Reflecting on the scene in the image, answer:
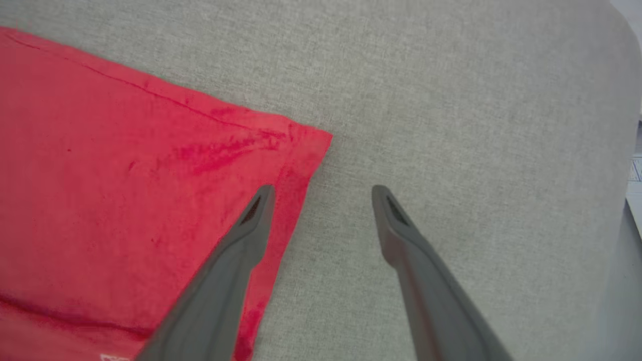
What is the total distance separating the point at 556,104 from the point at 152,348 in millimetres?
271

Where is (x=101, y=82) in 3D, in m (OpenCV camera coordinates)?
(-0.125, -0.054, 0.135)

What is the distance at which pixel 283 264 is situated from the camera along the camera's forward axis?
152mm

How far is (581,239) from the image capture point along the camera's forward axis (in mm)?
186

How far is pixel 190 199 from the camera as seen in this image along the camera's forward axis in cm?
14.2

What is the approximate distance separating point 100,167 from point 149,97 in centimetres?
4.9

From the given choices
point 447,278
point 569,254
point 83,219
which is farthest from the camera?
point 569,254

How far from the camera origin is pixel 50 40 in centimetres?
13.2

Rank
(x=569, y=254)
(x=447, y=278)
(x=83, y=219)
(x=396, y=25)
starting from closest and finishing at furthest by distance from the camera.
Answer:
(x=447, y=278) → (x=83, y=219) → (x=396, y=25) → (x=569, y=254)

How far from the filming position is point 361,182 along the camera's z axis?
0.156 metres

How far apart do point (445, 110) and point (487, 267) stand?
0.383ft

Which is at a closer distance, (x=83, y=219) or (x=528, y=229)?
(x=83, y=219)

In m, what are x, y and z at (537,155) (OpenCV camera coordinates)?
(0.163, -0.016, 0.177)

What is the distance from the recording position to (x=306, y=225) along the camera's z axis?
15.3 cm

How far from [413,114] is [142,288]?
0.648 ft

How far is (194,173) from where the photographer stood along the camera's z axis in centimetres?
14.3

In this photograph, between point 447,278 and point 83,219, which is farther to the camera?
point 83,219

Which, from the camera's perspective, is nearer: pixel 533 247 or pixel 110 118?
pixel 110 118

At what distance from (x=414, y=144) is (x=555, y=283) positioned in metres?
0.165

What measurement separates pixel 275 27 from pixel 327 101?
0.182ft

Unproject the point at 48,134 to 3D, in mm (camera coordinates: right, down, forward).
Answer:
(-156, -25, 133)

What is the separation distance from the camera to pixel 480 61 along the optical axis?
0.170 metres

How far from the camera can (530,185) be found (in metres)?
0.176
